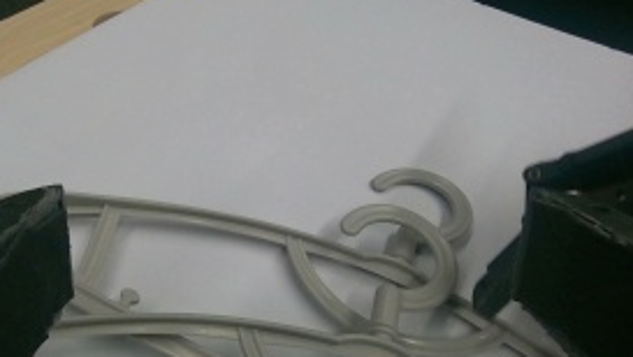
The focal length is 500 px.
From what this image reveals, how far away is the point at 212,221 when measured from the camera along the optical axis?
0.282 meters

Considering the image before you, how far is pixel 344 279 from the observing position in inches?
11.05

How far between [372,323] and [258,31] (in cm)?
28.9

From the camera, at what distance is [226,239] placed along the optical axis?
0.928 ft

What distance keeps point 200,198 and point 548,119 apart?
0.279 meters

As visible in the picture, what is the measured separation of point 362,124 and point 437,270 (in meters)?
0.136

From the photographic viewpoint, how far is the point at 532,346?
0.881 feet

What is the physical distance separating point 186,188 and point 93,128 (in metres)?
0.083

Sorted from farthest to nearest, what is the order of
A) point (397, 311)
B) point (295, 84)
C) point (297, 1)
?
point (297, 1)
point (295, 84)
point (397, 311)

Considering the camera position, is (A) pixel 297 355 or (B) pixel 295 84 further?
(B) pixel 295 84

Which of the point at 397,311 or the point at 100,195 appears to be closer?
the point at 397,311

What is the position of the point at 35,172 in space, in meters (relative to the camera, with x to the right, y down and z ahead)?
(-0.172, -0.004, 0.288)

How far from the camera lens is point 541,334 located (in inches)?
11.08

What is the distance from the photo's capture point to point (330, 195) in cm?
32.1

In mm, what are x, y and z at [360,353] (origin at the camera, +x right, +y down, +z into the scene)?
(18, 76, 223)

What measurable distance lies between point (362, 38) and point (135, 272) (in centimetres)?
29.4

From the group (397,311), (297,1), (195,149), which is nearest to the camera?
(397,311)

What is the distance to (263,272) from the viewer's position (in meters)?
0.274

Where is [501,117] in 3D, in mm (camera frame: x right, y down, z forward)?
(139, -47, 406)

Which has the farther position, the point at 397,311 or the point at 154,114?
the point at 154,114

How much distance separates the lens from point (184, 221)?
284 millimetres

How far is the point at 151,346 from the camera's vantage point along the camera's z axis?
0.232 meters
